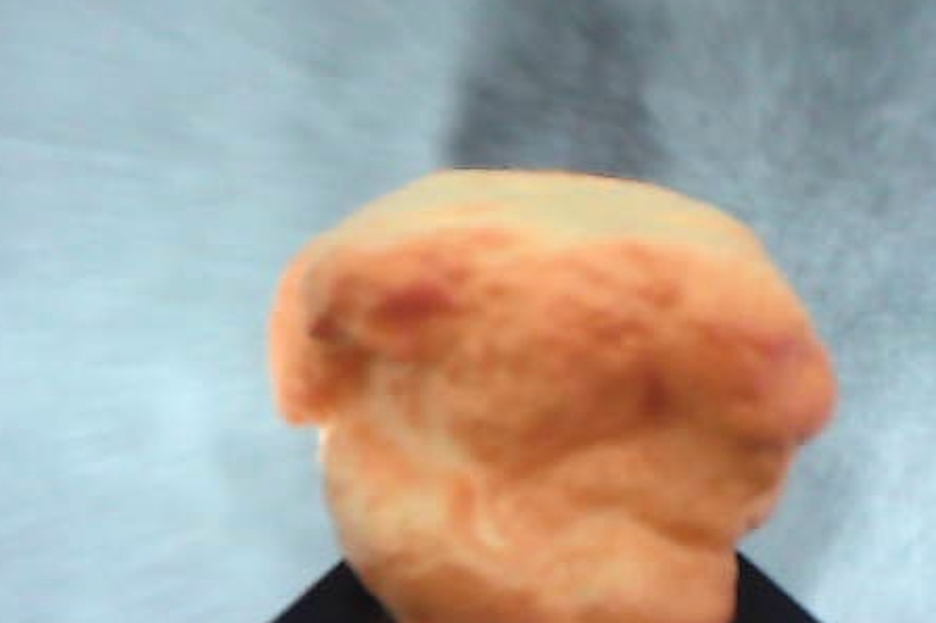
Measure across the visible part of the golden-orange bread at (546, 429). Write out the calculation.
Actual size ≈ 4.4 cm
Edges: (272, 338), (771, 505)
Apparent size = √((771 − 272)² + (505 − 338)²) = 526 px
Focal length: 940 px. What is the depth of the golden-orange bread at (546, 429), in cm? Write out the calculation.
Distance = focal length × actual size / apparent size = 940 × 4.4 / 526 = 7.9 cm
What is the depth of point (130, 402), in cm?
15.1
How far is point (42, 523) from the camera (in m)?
0.164
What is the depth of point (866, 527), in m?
0.143
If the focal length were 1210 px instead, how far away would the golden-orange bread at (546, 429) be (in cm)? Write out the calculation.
Distance = focal length × actual size / apparent size = 1210 × 4.4 / 526 = 10.1 cm
